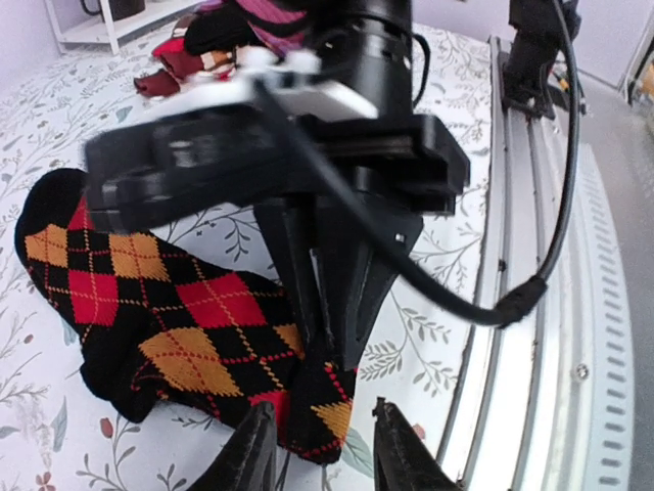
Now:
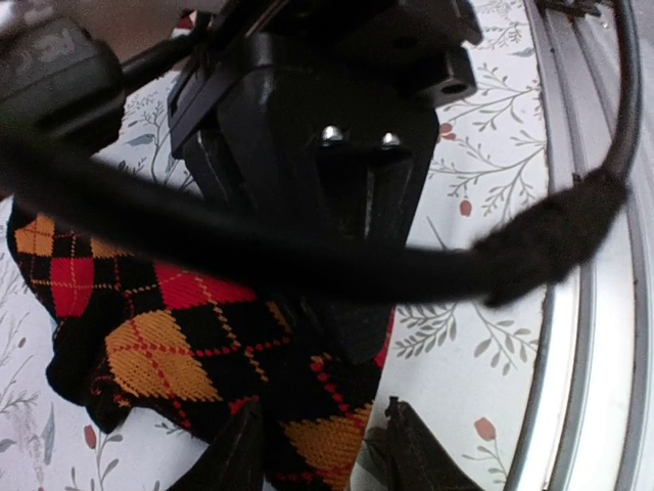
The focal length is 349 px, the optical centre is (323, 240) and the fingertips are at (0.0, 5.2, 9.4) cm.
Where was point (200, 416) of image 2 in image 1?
[227, 407]
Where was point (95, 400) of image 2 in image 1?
[130, 395]
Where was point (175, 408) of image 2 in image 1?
[208, 400]
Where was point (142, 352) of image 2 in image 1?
[184, 358]
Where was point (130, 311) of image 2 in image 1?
[160, 325]
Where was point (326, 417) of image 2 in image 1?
[329, 403]
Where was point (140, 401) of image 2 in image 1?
[182, 394]
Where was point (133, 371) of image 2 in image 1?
[178, 372]
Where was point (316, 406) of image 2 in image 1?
[320, 397]
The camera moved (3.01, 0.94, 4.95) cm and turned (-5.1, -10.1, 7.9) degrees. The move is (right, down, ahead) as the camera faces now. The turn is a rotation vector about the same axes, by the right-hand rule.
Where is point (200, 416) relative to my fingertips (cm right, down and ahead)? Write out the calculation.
Match in image 1: (227, 407)
Lens distortion: noticeable, but triangulation still works here
With the camera's turn undone = (227, 407) rotated by (5.1, 10.1, -7.9) degrees = (313, 373)
Disparity in x = 313 - 200 = 113 px
Pixels from centre = 313 - 323 = -10 px
Depth = (focal length * move right - pixels from centre * move ahead) / disparity = (349 * 3.01 - (-10) * 4.95) / 113 = (1050.49 - (-49.5)) / 113 = 1099.99 / 113 = 9.7 cm
Right of the camera: about -3.9 cm
Down from the camera: about 5.6 cm
Offset = (right, down, depth) - fingertips = (-3.9, 5.6, 9.7) - (0.0, 5.2, 9.4) = (-3.9, 0.4, 0.3) cm
Is that point where the fingertips would close? maybe
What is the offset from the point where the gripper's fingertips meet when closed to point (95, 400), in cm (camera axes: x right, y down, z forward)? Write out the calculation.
Match in image 1: (130, 395)
Lens distortion: too large to triangulate
Depth: about 10.3 cm
Right of the camera: about -8.6 cm
Down from the camera: about 6.0 cm
Offset = (right, down, depth) - fingertips = (-8.6, 6.0, 10.3) - (0.0, 5.2, 9.4) = (-8.6, 0.8, 0.9) cm
Is that point where the fingertips would close? no
